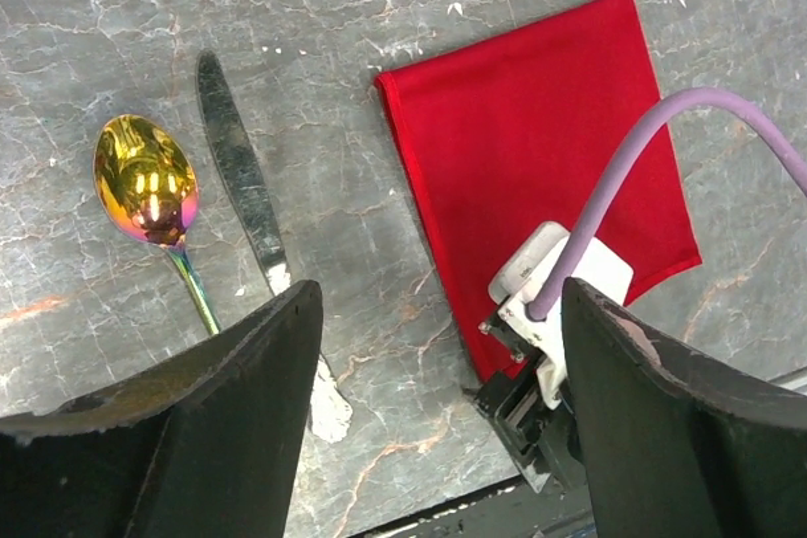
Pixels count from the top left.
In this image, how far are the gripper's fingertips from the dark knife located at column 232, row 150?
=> approx. 7.7 inches
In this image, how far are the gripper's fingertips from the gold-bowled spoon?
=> approx. 6.8 inches
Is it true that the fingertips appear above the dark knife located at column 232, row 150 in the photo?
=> no
